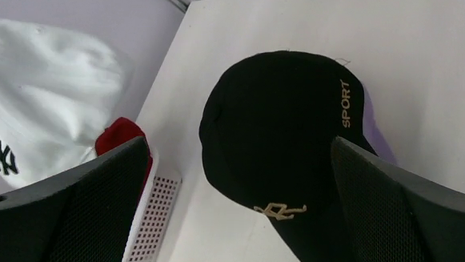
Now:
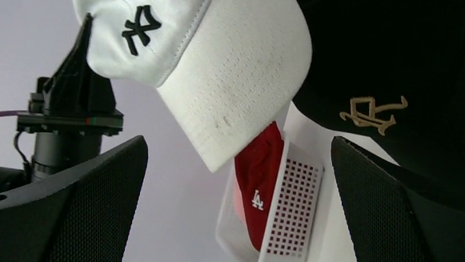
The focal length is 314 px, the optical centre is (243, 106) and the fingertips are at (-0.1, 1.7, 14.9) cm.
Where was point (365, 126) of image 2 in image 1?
[269, 216]
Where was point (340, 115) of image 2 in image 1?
[254, 208]
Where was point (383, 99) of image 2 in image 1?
[292, 205]
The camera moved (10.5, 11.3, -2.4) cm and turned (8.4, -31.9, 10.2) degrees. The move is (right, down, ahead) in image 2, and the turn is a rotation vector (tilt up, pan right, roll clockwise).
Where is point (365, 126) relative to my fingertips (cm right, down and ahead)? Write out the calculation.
Match in image 1: (269, 216)
Lens distortion: small
With the camera's turn undone = (269, 216) rotated by (-8.4, 31.9, -10.2) degrees = (522, 284)
Parallax in y = 284 - 126 = 158 px
Pixels from centre = 284 - 106 = 178 px
Depth = (focal length * move down - pixels from centre * move ahead) / parallax = (314 * 11.3 - 178 * (-2.4)) / 158 = (3548.2 - (-427.2)) / 158 = 3975.4 / 158 = 25.2 cm
Right of the camera = (x - centre x) * depth / focal length = (365 - 243) * 25.2 / 314 = 9.8 cm
Down from the camera = (y - centre y) * depth / focal length = (126 - 106) * 25.2 / 314 = 1.6 cm
Offset = (right, down, depth) - fingertips = (9.8, 1.6, 25.2) - (-0.1, 1.7, 14.9) = (9.9, -0.1, 10.3) cm
Would the fingertips close on that exact spot? no
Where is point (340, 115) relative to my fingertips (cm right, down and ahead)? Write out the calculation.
Match in image 1: (254, 208)
Lens distortion: small
With the camera's turn undone = (254, 208) rotated by (-8.4, 31.9, -10.2) degrees = (494, 271)
Parallax in y = 271 - 115 = 156 px
Pixels from centre = 271 - 106 = 165 px
Depth = (focal length * move down - pixels from centre * move ahead) / parallax = (314 * 11.3 - 165 * (-2.4)) / 156 = (3548.2 - (-396)) / 156 = 3944.2 / 156 = 25.3 cm
Right of the camera = (x - centre x) * depth / focal length = (340 - 243) * 25.3 / 314 = 7.8 cm
Down from the camera = (y - centre y) * depth / focal length = (115 - 106) * 25.3 / 314 = 0.7 cm
Offset = (right, down, depth) - fingertips = (7.8, 0.7, 25.3) - (-0.1, 1.7, 14.9) = (7.9, -1.0, 10.4) cm
Would the fingertips close on that exact spot? no
